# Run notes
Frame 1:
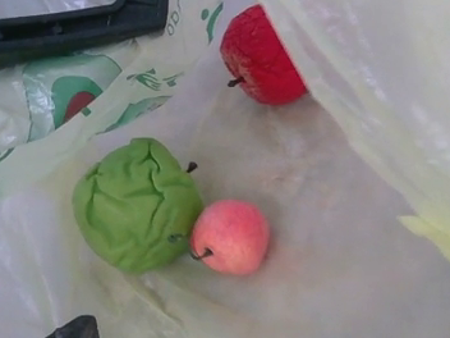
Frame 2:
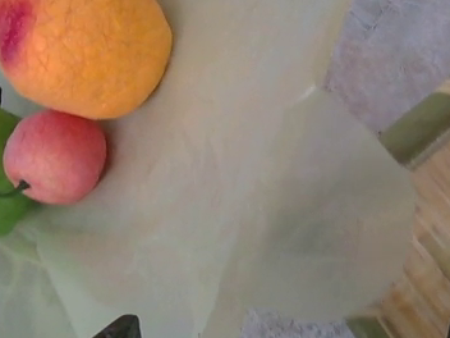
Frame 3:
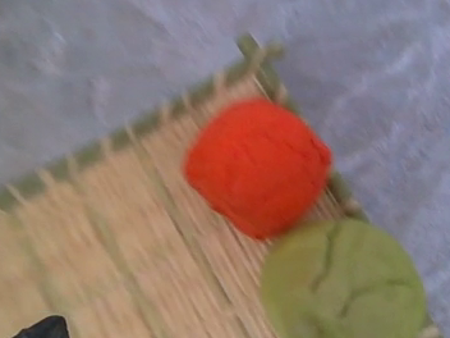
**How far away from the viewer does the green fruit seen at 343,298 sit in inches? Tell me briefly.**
Close to 7.0in.

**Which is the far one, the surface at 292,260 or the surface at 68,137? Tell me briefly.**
The surface at 68,137 is further.

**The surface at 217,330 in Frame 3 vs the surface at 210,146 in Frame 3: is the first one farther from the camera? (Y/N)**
Y

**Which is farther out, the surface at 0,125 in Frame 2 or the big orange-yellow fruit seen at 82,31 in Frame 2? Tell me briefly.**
The surface at 0,125 in Frame 2 is deeper.

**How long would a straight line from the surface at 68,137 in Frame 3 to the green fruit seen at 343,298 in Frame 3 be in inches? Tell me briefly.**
That's roughly 6.6in.

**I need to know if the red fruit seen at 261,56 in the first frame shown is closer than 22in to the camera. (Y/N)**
Y

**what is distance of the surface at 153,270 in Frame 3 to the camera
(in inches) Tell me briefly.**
Looks like 9.8in.

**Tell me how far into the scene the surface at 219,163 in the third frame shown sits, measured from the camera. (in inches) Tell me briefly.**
Somewhere near 8.0in.

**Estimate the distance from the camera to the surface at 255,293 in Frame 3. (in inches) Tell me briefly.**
The depth is 9.5in.

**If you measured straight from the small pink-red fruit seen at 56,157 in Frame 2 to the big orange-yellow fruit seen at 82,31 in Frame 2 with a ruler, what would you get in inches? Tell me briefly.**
Close to 2.2in.

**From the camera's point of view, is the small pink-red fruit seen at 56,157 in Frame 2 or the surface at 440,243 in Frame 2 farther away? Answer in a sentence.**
The more distant is the small pink-red fruit seen at 56,157 in Frame 2.

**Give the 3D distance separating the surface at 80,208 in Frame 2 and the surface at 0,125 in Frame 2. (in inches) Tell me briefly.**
That's roughly 2.0in.

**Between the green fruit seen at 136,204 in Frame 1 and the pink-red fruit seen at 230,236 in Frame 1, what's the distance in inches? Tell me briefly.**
approx 2.0in

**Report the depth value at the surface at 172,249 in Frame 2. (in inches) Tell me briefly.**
Estimated at 7.6in.

